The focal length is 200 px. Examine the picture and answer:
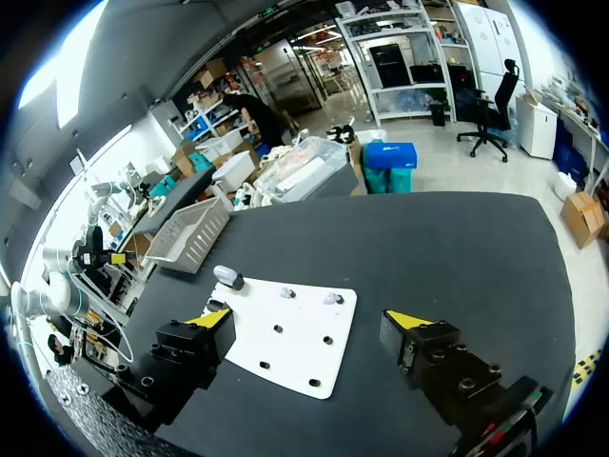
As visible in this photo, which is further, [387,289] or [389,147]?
[389,147]

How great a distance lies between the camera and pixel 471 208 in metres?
0.278

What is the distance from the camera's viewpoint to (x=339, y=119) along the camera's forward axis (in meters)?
3.344

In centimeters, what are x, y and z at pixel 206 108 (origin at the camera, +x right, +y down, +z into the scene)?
(-200.5, -258.5, 296.8)

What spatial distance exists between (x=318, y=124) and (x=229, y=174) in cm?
276.3

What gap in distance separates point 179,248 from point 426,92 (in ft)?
10.580

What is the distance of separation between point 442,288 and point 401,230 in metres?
0.127

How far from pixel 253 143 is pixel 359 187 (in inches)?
112.12

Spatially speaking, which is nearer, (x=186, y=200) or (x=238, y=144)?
(x=186, y=200)

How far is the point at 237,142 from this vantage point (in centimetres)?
257.8

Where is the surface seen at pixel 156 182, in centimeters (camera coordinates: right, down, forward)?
(-309.3, -115.4, 310.7)

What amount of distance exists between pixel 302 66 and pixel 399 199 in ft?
17.471

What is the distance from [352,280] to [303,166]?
749 mm

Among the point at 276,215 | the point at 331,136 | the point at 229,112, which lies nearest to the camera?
the point at 276,215

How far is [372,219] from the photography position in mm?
361

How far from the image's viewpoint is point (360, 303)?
0.267m

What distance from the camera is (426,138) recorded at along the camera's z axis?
6.146 feet

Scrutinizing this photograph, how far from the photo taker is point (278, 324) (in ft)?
0.933

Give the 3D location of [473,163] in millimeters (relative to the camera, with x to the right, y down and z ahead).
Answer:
(1560, -718, 1325)

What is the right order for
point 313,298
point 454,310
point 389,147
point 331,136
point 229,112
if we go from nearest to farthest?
point 454,310 → point 313,298 → point 389,147 → point 331,136 → point 229,112

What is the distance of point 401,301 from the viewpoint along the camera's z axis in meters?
0.243

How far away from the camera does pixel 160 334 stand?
0.192ft

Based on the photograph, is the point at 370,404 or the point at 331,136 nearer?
the point at 370,404
